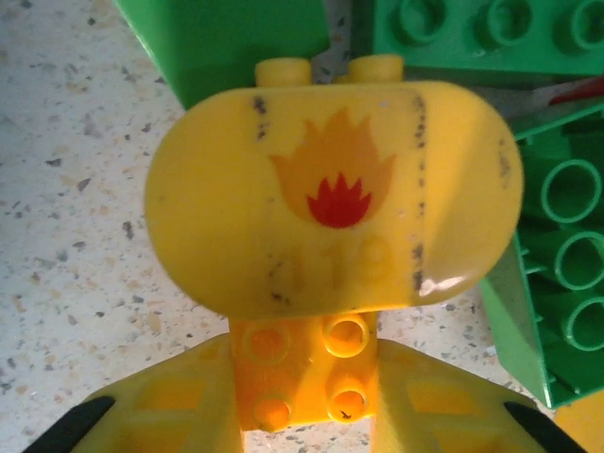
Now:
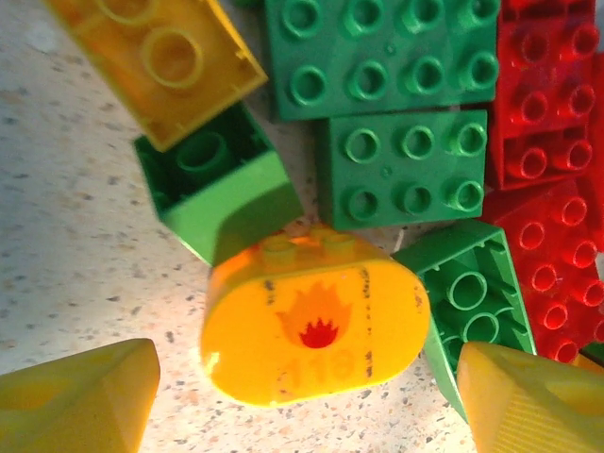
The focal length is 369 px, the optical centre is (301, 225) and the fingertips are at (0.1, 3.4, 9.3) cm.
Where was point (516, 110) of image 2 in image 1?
out of view
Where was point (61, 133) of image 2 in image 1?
out of view
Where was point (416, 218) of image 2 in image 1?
[502, 59]
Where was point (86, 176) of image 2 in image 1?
out of view
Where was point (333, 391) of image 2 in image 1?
[358, 307]
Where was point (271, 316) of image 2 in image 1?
[262, 161]
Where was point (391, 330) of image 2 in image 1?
[456, 213]
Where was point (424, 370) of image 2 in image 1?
[477, 332]
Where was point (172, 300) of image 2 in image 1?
[134, 176]
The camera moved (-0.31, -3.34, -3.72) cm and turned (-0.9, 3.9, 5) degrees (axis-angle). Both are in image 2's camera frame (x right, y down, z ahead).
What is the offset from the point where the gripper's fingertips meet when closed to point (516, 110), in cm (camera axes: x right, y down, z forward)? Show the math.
In image 1: out of view, so can't triangulate
Estimated depth ≈ 10.5 cm
Right of the camera = (x - centre x) × depth / focal length = (516 - 301) × 10.5 / 369 = 6.1 cm
Down from the camera = (y - centre y) × depth / focal length = (110 - 225) × 10.5 / 369 = -3.3 cm
From the fingertips = (right, down, depth) - fingertips = (6.1, -3.3, 10.5) - (0.1, 3.4, 9.3) = (6.0, -6.7, 1.2) cm
Would closing now pinch that exact spot? no
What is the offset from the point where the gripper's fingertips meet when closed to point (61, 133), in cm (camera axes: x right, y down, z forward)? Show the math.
In image 1: out of view, so can't triangulate
Estimated depth ≈ 10.3 cm
Right of the camera = (x - centre x) × depth / focal length = (61 - 301) × 10.3 / 369 = -6.7 cm
Down from the camera = (y - centre y) × depth / focal length = (133 - 225) × 10.3 / 369 = -2.6 cm
From the fingertips = (right, down, depth) - fingertips = (-6.7, -2.6, 10.3) - (0.1, 3.4, 9.3) = (-6.8, -6.0, 1.0) cm
Would closing now pinch that exact spot? no
